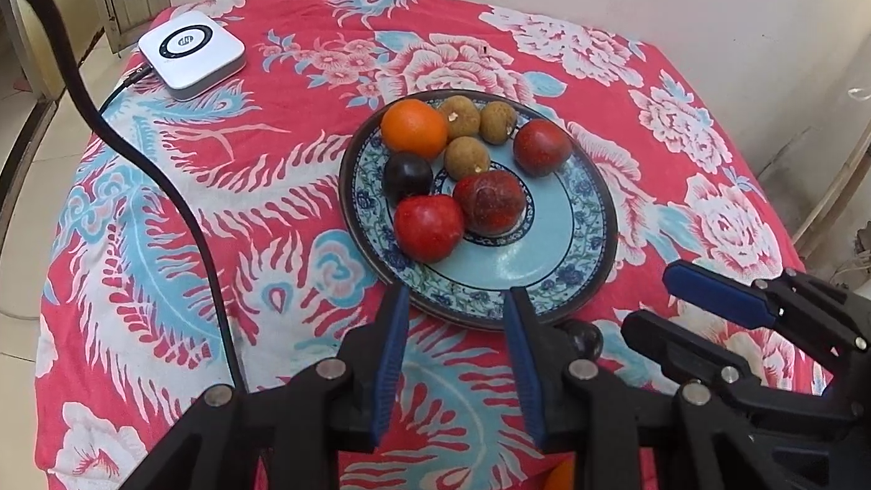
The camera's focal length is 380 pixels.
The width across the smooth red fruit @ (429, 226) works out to 1.2 inches.
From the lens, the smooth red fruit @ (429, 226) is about 6.1 inches away.
